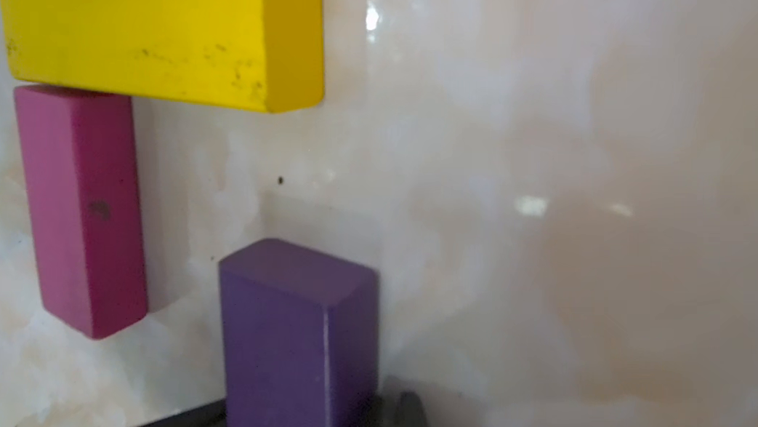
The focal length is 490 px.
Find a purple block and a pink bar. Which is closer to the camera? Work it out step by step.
Purple block: pixel (299, 300), depth ≈ 8.3 cm
Pink bar: pixel (75, 124), depth ≈ 11.6 cm
Compare the depths: 8.3 < 11.6
Closer: purple block
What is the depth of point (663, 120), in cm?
6.8
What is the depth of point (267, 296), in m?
0.086
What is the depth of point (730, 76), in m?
0.064
